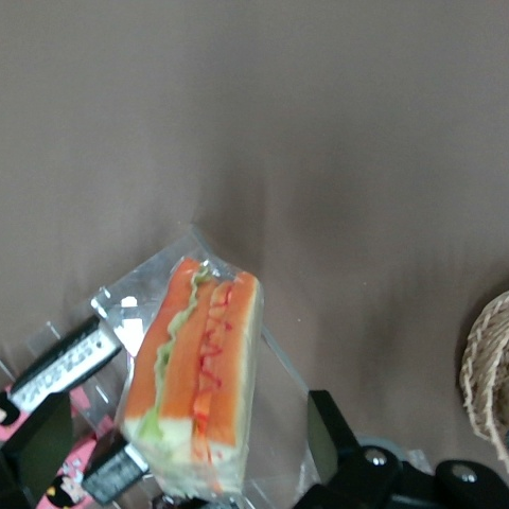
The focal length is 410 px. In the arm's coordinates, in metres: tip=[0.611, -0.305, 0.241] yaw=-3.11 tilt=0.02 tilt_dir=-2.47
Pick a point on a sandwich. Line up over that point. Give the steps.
Sandwich: at (187, 416)
Where the gripper would land: (193, 395)
Gap right in the image ≈ -0.002 m
Gap up in the image ≈ -0.004 m
Image right, in the arm's axes = (cos(yaw), sin(yaw)) = (cos(-3.11), sin(-3.11)) = (-1.000, -0.032)
Image up, in the arm's axes = (-sin(yaw), cos(yaw)) = (0.032, -1.000)
Move = gap right × image right + gap up × image up = -0.002 × (-1.000, -0.032) + (-0.004) × (0.032, -1.000) = (0.002, 0.004) m
Target = tip + move = (0.611, -0.305) + (0.002, 0.004) = (0.613, -0.301) m
Length of the move = √(0.002² + 0.004²) = 0.004 m
Lined up already (within 0.02 m)? 0.004 < 0.02, so yes
